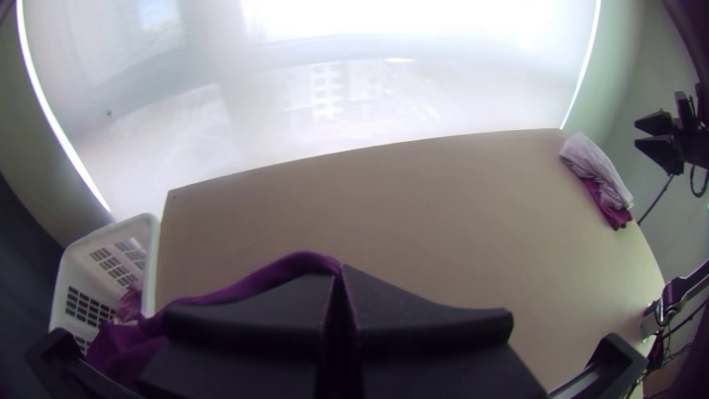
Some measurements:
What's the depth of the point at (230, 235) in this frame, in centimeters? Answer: 39.4 centimeters.
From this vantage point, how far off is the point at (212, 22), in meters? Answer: 0.379 meters.
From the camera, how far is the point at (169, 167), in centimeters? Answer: 59.5 centimeters.
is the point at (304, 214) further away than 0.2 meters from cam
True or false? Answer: True.
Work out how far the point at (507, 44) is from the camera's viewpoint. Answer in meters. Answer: 0.556 meters.
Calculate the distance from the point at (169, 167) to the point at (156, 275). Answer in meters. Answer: 0.375 meters.
